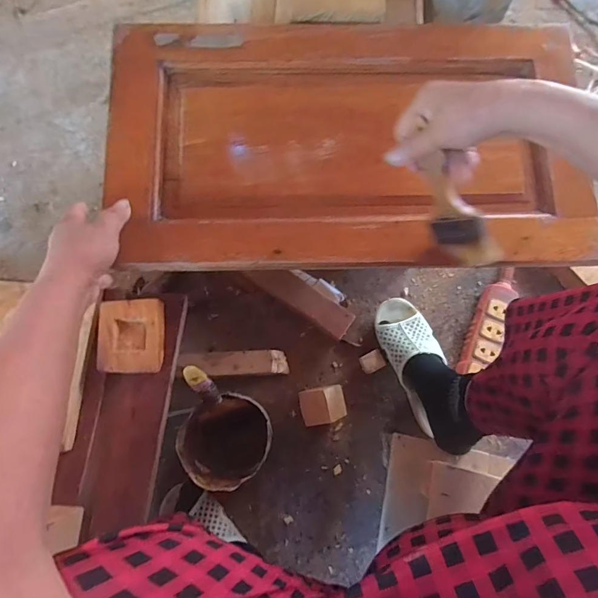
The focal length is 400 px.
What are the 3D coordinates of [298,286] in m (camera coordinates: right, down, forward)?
(-0.001, -0.021, 0.644)

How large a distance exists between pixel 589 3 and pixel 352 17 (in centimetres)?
81.7

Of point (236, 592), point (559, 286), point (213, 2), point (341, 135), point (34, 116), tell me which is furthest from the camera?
point (34, 116)

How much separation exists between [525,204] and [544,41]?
228mm

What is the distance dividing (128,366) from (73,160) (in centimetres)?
53.7

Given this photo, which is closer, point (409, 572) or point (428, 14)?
point (409, 572)

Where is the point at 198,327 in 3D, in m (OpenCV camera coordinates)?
(-0.168, 0.047, 0.672)

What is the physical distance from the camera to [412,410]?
638 mm

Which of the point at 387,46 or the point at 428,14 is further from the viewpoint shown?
the point at 428,14

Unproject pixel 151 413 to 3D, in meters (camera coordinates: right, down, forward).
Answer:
(-0.169, 0.132, 0.467)

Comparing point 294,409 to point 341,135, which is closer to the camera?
point 341,135

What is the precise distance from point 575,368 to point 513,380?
82 millimetres

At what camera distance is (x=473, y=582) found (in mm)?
219

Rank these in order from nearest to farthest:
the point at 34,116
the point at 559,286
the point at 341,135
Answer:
the point at 341,135 → the point at 559,286 → the point at 34,116

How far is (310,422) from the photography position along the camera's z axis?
605 millimetres

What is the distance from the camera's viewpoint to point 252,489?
23.99 inches

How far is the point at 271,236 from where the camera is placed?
1.543ft

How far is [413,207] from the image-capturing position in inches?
18.32

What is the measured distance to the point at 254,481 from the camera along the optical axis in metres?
0.61

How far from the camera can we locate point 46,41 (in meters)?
0.87

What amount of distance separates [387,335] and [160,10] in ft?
2.89

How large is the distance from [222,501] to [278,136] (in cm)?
52.4

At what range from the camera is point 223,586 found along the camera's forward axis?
26.8 cm
